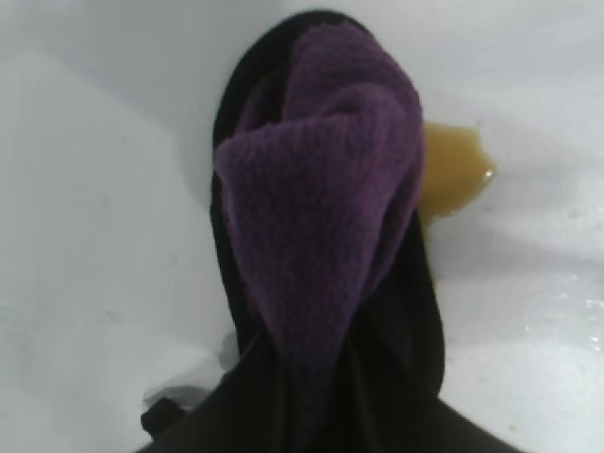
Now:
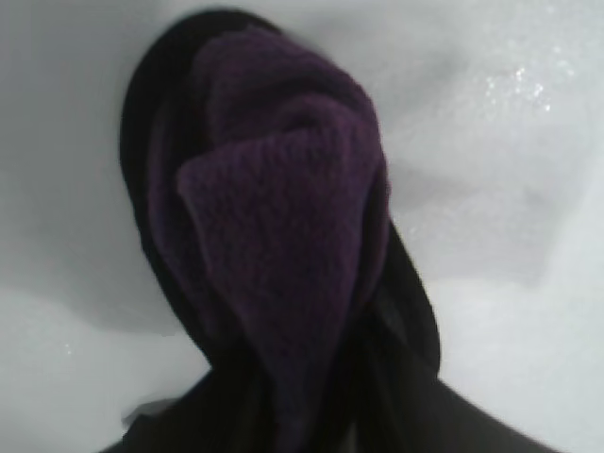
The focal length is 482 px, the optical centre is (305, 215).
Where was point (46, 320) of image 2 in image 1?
hidden
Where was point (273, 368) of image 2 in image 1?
on the gripper
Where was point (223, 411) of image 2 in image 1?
on the gripper
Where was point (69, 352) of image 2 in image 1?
hidden
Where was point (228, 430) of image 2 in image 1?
on the gripper
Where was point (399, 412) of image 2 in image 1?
on the gripper
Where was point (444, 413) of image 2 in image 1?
on the gripper
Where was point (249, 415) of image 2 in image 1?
on the gripper
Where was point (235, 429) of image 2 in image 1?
on the gripper
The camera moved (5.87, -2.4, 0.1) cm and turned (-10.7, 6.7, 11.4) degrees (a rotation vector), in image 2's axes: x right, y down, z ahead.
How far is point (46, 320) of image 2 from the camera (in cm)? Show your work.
Match in image 1: hidden, so can't triangulate
Estimated depth ≈ 13.9 cm
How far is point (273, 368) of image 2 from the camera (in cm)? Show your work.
Match in image 1: it moves with the camera, so can't triangulate
Estimated depth ≈ 8.6 cm
